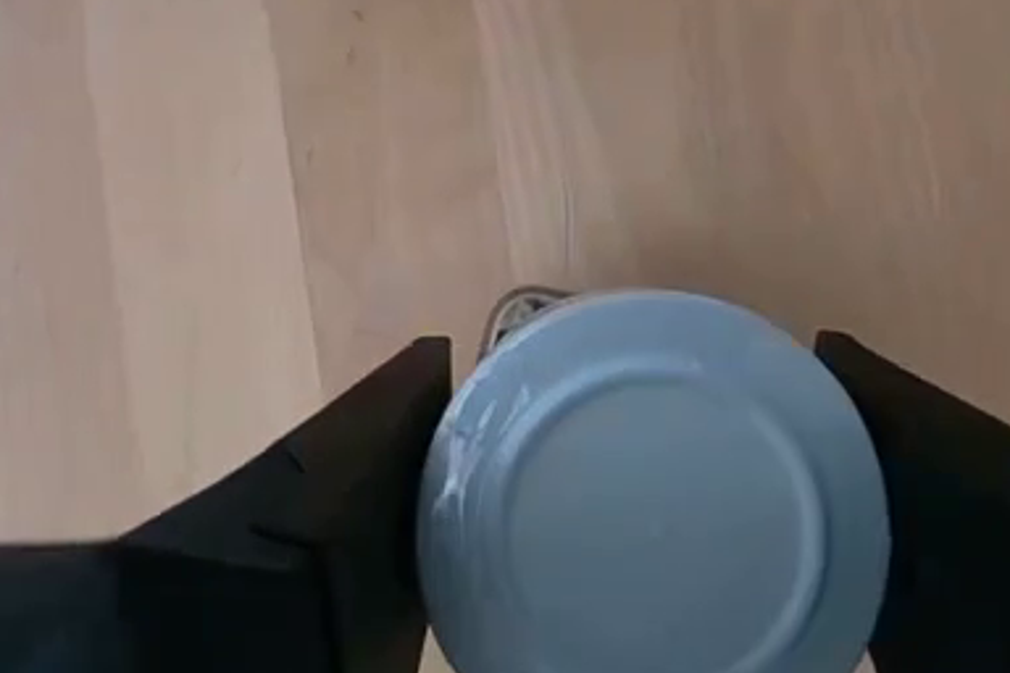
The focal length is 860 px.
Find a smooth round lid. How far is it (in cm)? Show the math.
Position in the image: (653, 524)
Edges: (422, 498), (882, 498)
Size in pixels = 882 - 422 = 460 px
Physical size ≈ 4.3 cm
Depth = focal length * physical size / size in pixels = 860 * 4.3 / 460 = 8.0 cm
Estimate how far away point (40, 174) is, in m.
0.203
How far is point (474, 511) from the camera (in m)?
0.079
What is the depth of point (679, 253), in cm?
18.5
